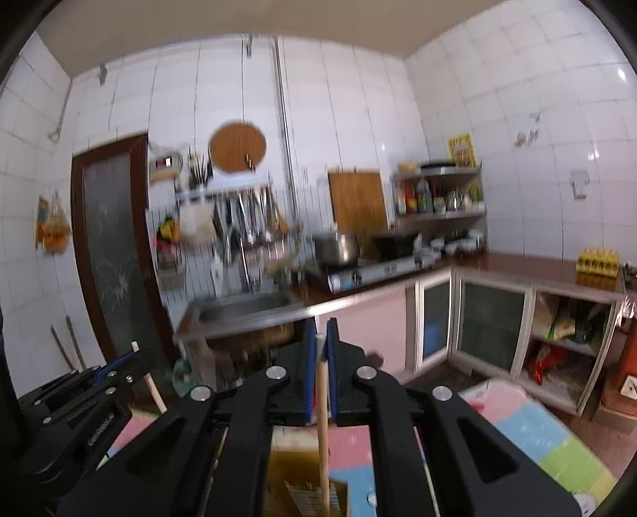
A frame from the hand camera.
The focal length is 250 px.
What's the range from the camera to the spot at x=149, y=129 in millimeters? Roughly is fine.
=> 1132 mm
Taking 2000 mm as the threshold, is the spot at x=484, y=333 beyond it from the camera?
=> no
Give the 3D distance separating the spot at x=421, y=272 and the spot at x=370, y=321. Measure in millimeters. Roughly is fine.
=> 417 mm
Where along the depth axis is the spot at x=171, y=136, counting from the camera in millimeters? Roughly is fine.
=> 1204 mm
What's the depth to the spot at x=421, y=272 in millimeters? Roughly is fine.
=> 1318 mm
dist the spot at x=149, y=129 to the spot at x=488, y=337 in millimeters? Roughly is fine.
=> 2475 mm
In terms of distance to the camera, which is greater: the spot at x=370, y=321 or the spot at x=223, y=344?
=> the spot at x=370, y=321
